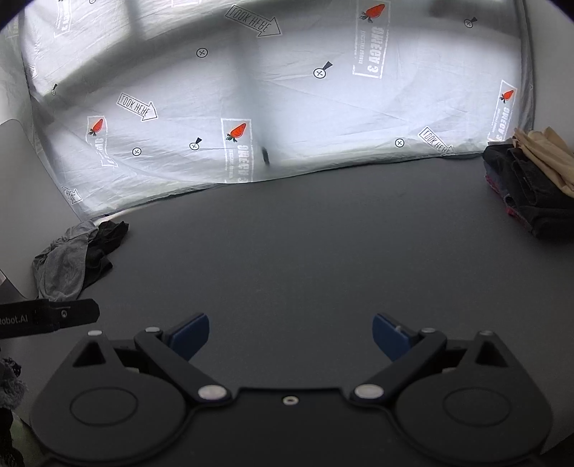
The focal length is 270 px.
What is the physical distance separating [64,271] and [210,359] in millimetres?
525

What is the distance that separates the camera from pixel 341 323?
0.345 meters

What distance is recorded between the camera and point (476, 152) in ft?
2.156

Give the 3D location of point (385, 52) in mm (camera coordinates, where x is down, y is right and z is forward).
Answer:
(-462, 218, 471)

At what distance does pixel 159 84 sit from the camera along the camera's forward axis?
0.539 m

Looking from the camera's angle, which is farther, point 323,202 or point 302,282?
point 323,202

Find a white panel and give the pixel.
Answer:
(14, 187)

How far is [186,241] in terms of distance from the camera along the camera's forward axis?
556 millimetres

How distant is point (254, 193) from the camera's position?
2.212 feet

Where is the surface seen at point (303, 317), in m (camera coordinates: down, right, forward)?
(0.094, 0.015, 0.361)

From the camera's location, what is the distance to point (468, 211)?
476 millimetres

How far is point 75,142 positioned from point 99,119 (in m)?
0.146

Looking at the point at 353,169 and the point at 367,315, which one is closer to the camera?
the point at 367,315

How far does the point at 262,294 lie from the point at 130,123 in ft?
2.090

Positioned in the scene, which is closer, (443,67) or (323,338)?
(323,338)

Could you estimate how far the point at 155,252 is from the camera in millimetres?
553

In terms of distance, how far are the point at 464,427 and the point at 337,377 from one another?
27.7cm

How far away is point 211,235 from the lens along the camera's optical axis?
55.5 centimetres
